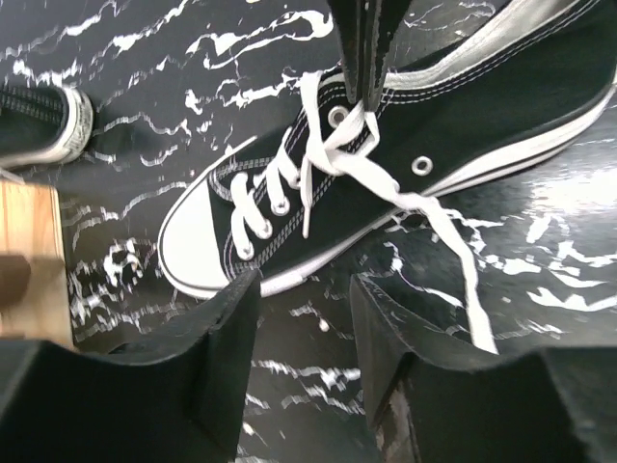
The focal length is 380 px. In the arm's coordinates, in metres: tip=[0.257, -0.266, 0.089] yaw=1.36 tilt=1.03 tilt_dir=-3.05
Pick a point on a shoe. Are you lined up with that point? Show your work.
Shoe: pixel (45, 121)
Going straight down, the gripper lands at: (364, 280)
Gap right in the picture: about -0.248 m
Gap up in the picture: about 0.120 m
Picture right, in the arm's axes = (cos(yaw), sin(yaw)) = (cos(1.36), sin(1.36)) = (0.209, 0.978)
Picture up, in the arm's axes = (-sin(yaw), cos(yaw)) = (-0.978, 0.209)
Move = gap right * picture right + gap up * picture up = -0.248 * (0.209, 0.978) + 0.120 * (-0.978, 0.209) = (-0.169, -0.217) m
Target = tip + move = (0.257, -0.266) + (-0.169, -0.217) = (0.088, -0.483) m
Length of the move = sqrt((-0.169)^2 + (-0.217)^2) = 0.275 m
Lined up (within 0.02 m)? 0.275 >= 0.02, so no
